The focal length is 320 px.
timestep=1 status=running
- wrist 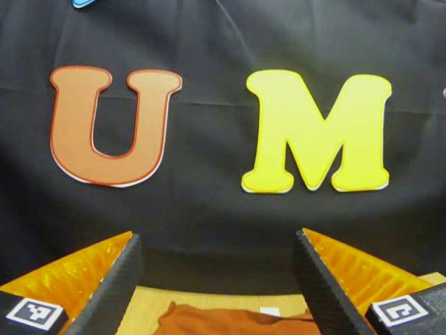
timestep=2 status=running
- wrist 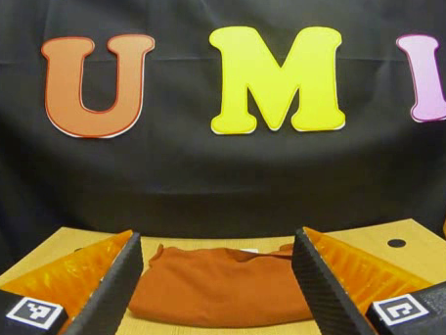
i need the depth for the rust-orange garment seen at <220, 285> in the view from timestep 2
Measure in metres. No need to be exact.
0.50 metres
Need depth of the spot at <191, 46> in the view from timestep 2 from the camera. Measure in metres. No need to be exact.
0.60 metres
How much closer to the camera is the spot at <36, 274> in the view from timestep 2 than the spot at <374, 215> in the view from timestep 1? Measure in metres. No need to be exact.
0.46 metres
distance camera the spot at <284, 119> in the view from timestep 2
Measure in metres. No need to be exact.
0.64 metres
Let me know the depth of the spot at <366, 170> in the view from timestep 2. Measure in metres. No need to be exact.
0.67 metres
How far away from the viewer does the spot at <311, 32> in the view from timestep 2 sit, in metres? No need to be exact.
0.60 metres
